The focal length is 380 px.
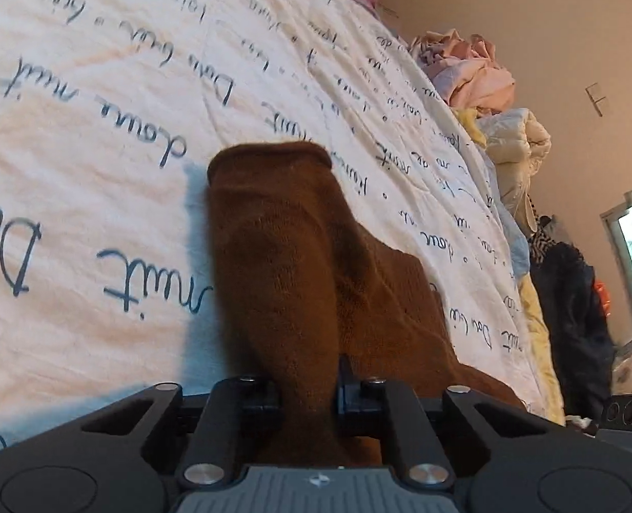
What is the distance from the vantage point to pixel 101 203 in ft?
0.40

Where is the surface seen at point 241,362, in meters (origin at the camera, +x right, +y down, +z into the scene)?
(-0.028, 0.039, 0.137)

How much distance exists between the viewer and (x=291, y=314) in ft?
0.38

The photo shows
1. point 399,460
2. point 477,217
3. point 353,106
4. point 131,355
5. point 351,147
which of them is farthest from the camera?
point 477,217

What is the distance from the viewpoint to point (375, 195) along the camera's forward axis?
0.29 meters

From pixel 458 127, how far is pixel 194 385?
0.54 meters

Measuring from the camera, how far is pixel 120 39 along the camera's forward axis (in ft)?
0.52

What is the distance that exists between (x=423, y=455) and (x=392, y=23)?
5.050ft

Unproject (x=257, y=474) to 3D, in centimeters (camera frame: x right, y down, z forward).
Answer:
(-1.0, 3.8, 5.8)

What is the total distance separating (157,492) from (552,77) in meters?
2.23

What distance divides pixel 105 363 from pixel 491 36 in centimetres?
221.9

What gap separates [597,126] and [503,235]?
1775 millimetres

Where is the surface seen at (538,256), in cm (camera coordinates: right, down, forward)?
(56.6, -0.7, 86.1)

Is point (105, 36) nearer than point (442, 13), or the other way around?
point (105, 36)

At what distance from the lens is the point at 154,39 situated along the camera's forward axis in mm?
176

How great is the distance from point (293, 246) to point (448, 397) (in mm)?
69

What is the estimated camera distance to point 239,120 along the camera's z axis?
205 millimetres

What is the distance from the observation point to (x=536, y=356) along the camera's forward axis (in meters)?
0.49

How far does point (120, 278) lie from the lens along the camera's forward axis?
117 mm

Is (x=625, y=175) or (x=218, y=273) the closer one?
(x=218, y=273)

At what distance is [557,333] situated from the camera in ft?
2.58

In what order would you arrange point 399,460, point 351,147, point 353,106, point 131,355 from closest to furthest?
point 399,460
point 131,355
point 351,147
point 353,106

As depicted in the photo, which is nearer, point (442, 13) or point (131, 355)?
point (131, 355)
